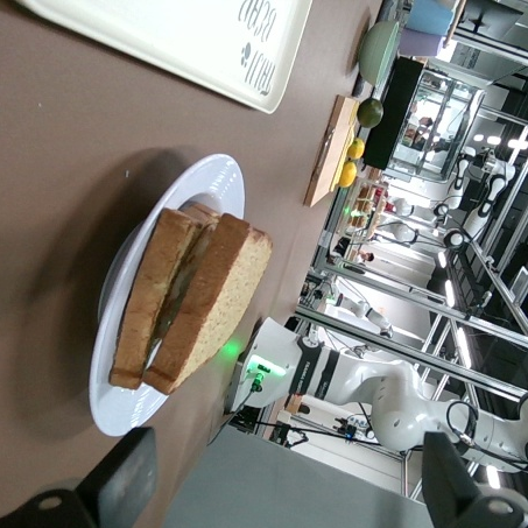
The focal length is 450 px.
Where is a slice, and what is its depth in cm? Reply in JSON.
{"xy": [233, 262], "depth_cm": 26.9}
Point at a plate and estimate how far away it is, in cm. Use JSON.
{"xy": [212, 183], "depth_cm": 32.6}
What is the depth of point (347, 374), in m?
0.948
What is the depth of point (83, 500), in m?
0.112
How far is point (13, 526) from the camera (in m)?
0.101
